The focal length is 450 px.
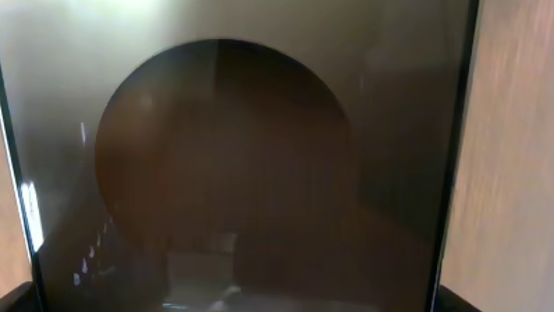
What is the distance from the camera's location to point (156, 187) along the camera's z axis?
0.084 m

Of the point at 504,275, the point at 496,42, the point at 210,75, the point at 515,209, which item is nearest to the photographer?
the point at 210,75

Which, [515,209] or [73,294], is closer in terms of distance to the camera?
[73,294]

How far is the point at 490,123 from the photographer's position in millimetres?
342

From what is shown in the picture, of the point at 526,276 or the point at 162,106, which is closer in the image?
the point at 162,106

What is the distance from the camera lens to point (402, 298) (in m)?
0.093

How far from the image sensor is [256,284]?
0.091 meters

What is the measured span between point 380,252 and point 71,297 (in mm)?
62

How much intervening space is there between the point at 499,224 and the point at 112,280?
40.5 centimetres

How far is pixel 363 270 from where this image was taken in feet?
0.300

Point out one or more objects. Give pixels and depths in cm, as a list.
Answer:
- phone [228,151]: 8.2 cm

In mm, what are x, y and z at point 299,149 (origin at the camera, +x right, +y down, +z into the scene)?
(4, -1, 83)

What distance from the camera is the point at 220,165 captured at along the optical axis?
8.3cm

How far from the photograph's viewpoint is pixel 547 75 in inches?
13.47

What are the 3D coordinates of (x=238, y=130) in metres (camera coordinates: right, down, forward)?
(-0.007, -0.005, 0.081)

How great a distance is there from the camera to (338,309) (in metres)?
0.093

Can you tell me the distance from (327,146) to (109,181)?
4.1 centimetres
